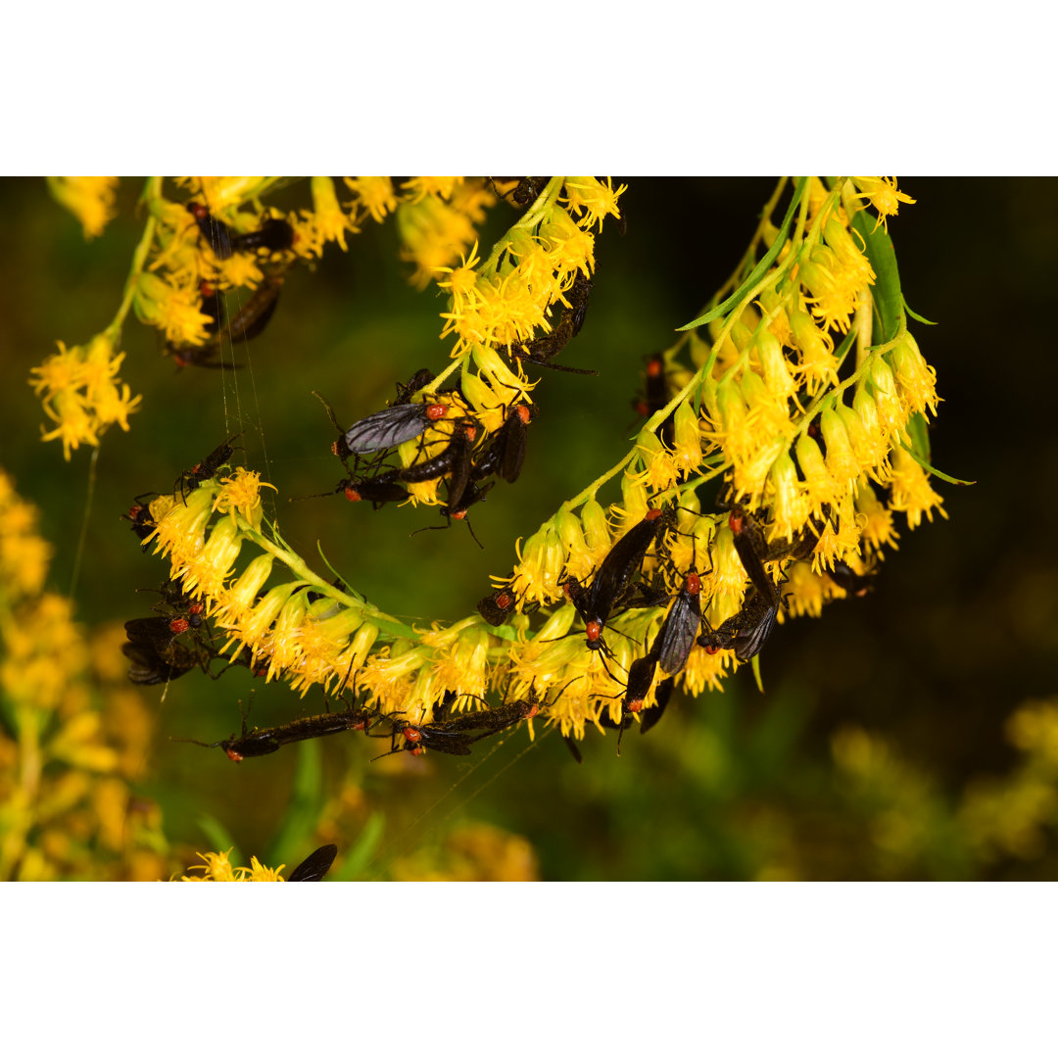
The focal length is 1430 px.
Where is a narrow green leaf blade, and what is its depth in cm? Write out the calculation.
Location: (758, 266)
Opposite edges: (690, 329), (807, 180)
Apparent size = √((807 − 690)² + (329 − 180)²) = 189 px
Actual size ≈ 1.2 cm
Depth = focal length × actual size ÷ apparent size = 1430 × 1.2 ÷ 189 = 9.1 cm
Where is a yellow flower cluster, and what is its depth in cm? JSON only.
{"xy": [82, 393], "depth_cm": 11.5}
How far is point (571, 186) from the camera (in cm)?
9.8
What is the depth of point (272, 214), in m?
0.11
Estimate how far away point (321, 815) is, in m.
0.13
